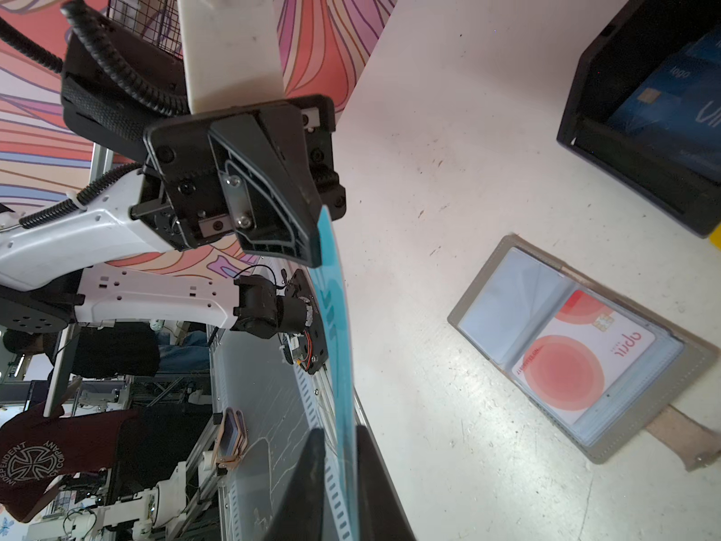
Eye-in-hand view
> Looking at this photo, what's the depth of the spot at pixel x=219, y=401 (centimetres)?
83.6 centimetres
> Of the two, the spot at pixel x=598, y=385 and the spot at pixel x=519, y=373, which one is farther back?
the spot at pixel x=519, y=373
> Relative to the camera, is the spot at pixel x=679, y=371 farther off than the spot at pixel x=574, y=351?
no
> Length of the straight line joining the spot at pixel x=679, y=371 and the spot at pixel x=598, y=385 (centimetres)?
4.4 centimetres
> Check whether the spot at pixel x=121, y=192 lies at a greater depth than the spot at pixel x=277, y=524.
yes
